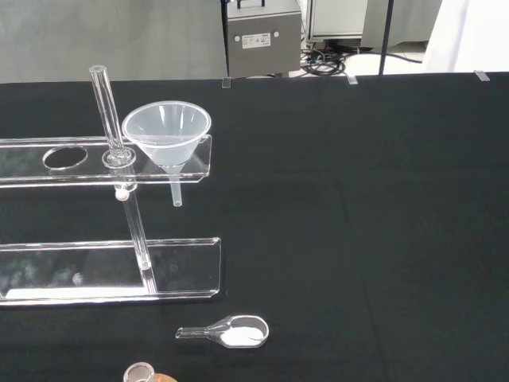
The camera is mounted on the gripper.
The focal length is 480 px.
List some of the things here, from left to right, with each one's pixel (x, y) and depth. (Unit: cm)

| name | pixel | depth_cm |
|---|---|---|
| clear plastic funnel | [169, 133] | 53.4 |
| clear acrylic funnel stand | [175, 149] | 47.9 |
| clear glass scoop | [241, 331] | 56.6 |
| gray metal box | [262, 40] | 181.5 |
| black cable | [324, 62] | 222.9 |

